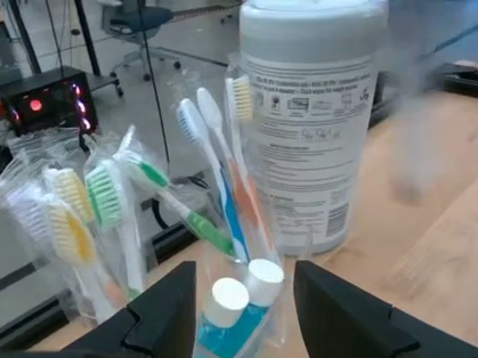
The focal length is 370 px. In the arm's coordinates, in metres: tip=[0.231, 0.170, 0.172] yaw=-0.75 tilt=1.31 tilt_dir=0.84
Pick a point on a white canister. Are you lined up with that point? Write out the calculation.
White canister: pixel (312, 120)
Going straight down, the gripper lands: below the image
Gap right in the image ≈ 0.059 m
Gap up in the image ≈ 0.170 m
Image right, in the arm's axes = (cos(yaw), sin(yaw)) = (cos(-0.75), sin(-0.75)) = (0.732, -0.682)
Image up, in the arm's axes = (-sin(yaw), cos(yaw)) = (0.682, 0.732)
Move = gap right × image right + gap up × image up = 0.059 × (0.732, -0.682) + 0.170 × (0.682, 0.732) = (0.159, 0.084) m
New position = tip + move = (0.231, 0.170) + (0.159, 0.084) = (0.390, 0.254) m
Length of the move = √(0.159² + 0.084²) = 0.180 m
Lined up (within 0.02 m)? 0.180 ≥ 0.02, so no
